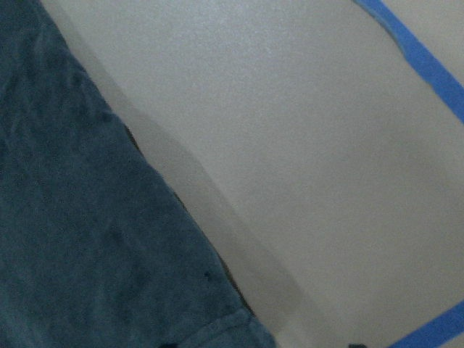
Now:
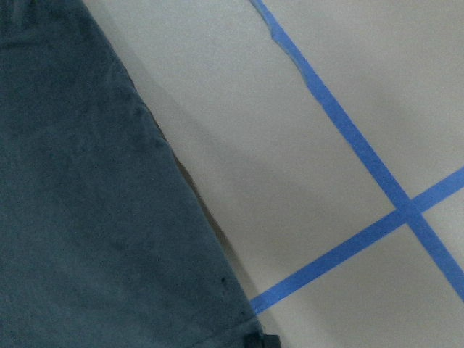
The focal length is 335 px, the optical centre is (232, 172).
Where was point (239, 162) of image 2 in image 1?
[309, 173]
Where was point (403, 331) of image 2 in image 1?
out of view
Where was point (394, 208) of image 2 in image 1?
out of view
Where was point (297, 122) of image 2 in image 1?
[394, 113]
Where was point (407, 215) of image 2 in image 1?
out of view
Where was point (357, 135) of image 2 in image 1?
out of view
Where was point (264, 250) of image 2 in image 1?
[354, 301]
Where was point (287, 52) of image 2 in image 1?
[372, 16]
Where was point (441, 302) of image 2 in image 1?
out of view
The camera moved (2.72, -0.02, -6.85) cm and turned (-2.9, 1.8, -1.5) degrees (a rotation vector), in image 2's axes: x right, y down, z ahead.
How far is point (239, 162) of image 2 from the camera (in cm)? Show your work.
Match in image 1: (309, 173)
Lens distortion: small
Corrected for the turn = (309, 173) rotated by (2.9, -1.8, 1.5) degrees = (298, 158)
Disparity in x = 298 - 239 = 59 px
Pixels from centre = 298 - 232 = 66 px
Depth = (focal length × move right - pixels from centre × move ahead) / disparity = (335 × 2.72 - 66 × (-6.85)) / 59 = (911.2 - (-452.1)) / 59 = 1363.3 / 59 = 23.1 cm
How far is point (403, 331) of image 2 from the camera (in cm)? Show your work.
Match in image 1: out of view, so can't triangulate
Depth by eye ≈ 20.3 cm
